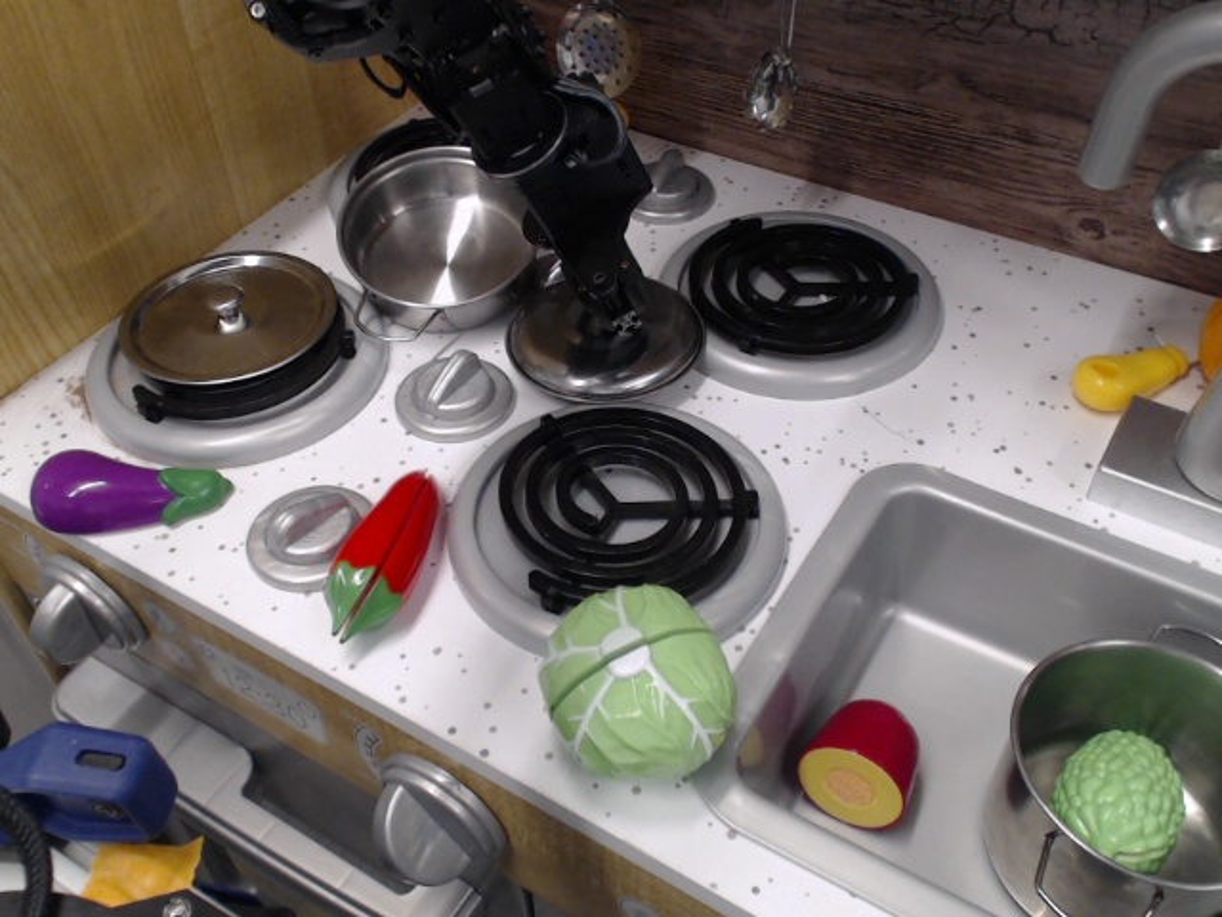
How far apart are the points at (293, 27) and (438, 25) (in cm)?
5.3
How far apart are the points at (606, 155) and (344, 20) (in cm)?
13.2
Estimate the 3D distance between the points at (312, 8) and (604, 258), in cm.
15.8
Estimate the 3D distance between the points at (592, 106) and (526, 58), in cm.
3.1
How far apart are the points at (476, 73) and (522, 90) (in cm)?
1.7
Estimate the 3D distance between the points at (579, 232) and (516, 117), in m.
0.059
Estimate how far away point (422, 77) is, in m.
0.422
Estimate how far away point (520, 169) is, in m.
0.430
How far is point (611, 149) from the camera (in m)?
0.444
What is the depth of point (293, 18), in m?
0.330
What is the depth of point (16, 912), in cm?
20.7
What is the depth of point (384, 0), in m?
0.337
